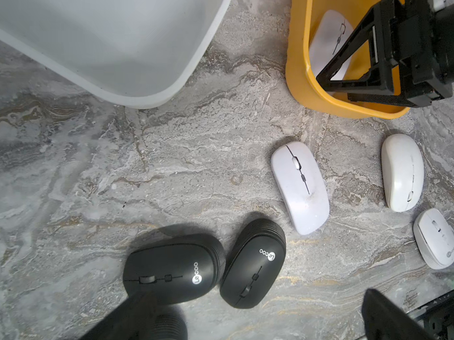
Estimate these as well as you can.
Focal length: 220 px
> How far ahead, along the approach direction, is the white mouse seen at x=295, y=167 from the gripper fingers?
17.8 centimetres
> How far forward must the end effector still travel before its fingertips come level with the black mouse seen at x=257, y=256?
11.7 centimetres
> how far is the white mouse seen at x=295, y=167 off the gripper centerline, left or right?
4.2 centimetres right
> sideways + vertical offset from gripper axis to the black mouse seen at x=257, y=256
0.2 centimetres left, 8.9 centimetres down
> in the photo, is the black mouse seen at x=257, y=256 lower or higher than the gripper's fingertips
higher
